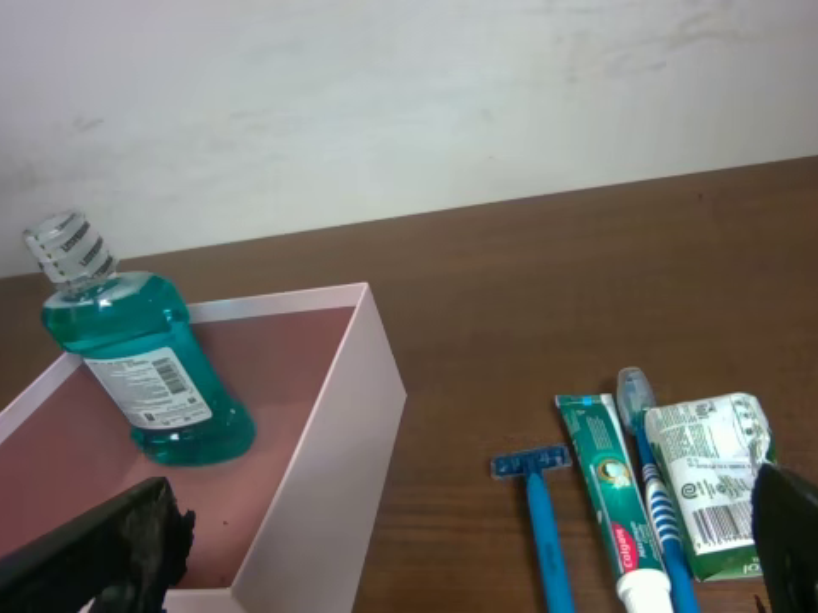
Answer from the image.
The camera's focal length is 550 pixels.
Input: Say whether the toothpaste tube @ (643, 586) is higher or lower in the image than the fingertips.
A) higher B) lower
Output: B
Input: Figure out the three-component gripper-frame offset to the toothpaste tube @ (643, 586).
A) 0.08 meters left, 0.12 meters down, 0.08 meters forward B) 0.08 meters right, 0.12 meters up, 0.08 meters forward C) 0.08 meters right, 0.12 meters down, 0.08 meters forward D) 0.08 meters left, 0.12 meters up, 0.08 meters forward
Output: C
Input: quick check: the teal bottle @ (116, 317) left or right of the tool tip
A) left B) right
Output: A
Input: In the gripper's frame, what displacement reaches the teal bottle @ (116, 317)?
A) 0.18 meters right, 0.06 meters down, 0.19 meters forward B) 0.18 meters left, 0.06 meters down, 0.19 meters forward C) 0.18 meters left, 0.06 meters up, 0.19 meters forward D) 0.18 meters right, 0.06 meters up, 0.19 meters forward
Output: B
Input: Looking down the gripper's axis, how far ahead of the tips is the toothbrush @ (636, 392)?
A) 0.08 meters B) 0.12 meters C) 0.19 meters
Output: C
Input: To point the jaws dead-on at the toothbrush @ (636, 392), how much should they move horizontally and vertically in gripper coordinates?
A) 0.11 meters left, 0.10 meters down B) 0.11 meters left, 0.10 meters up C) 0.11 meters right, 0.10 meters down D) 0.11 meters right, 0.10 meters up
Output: C
